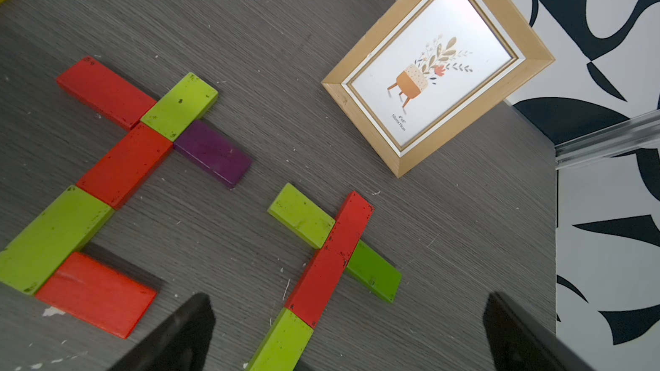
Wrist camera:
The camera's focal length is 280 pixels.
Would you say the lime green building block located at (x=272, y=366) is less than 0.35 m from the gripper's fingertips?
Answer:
Yes.
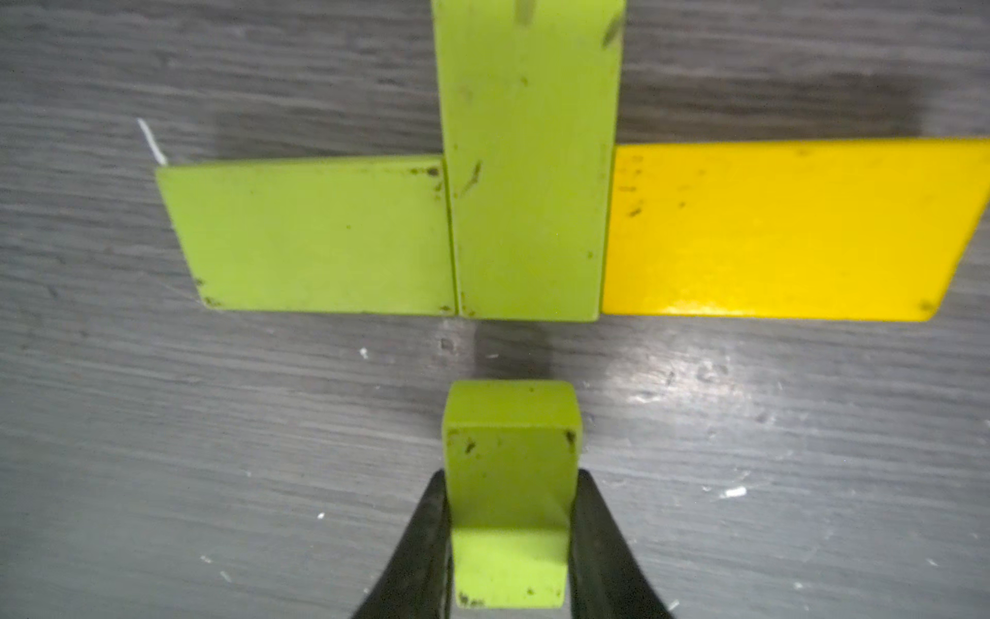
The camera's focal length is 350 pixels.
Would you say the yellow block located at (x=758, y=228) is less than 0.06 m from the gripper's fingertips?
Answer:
No.
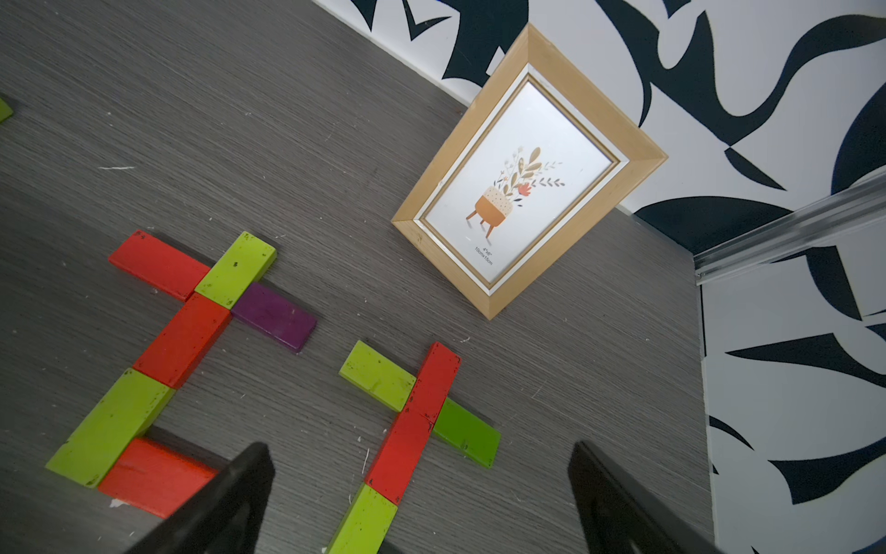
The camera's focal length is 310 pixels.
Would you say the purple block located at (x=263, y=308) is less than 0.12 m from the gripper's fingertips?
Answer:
No.
